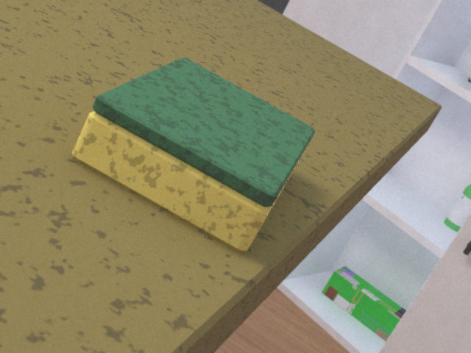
Between the sponge at 195,148 and pixel 432,280, the one lying at greater depth is pixel 432,280.
The vector from the sponge at 195,148 to pixel 165,201 has a length of 2.2 cm.
The Euclidean distance from pixel 112,61 to pixel 126,148 measures 14.3 cm.
